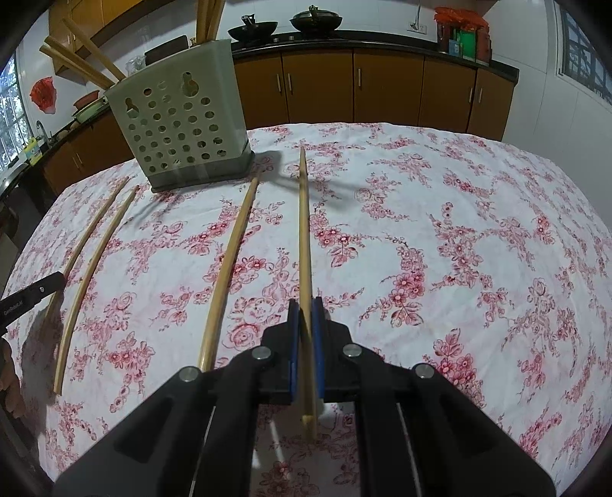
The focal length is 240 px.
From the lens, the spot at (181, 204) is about 21.4 cm away.
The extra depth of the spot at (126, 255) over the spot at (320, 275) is 2.7 cm.
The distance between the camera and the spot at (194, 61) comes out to 13.0 cm.
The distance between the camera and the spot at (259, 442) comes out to 8.5 cm.
